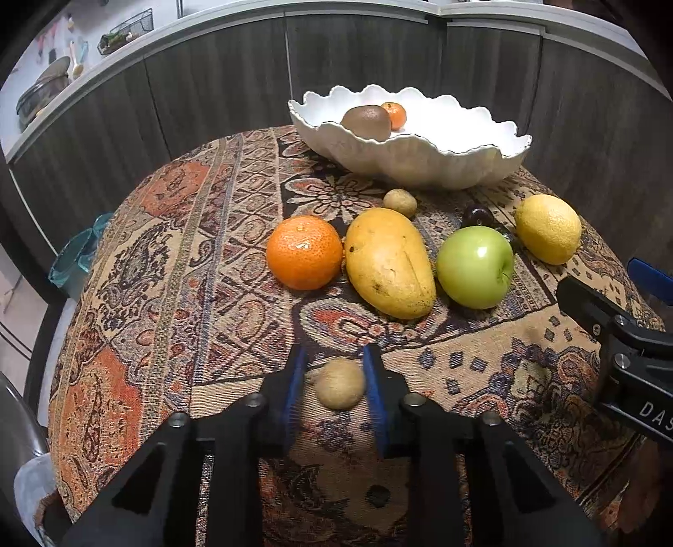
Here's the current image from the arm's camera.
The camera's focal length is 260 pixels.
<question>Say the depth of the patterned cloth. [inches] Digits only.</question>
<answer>5.5</answer>
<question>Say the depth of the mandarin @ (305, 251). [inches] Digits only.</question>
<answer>5.4</answer>
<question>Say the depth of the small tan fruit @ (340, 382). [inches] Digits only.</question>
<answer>4.1</answer>
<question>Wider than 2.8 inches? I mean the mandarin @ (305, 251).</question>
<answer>nope</answer>
